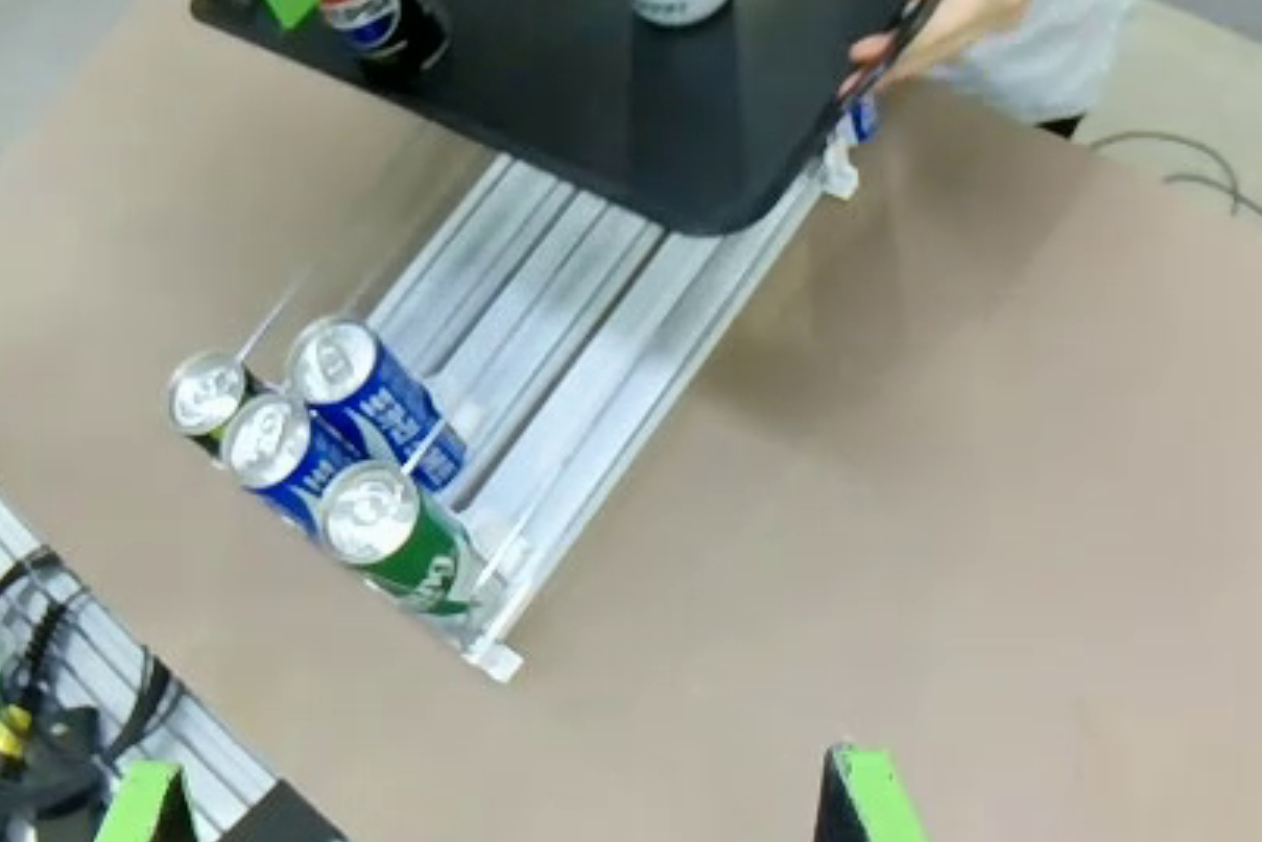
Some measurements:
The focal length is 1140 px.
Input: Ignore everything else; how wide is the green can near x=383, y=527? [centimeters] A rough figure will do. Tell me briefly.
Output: 5 centimeters or so.
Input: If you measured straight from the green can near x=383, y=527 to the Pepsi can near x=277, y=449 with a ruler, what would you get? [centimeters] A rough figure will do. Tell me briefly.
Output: Roughly 8 centimeters in a straight line.
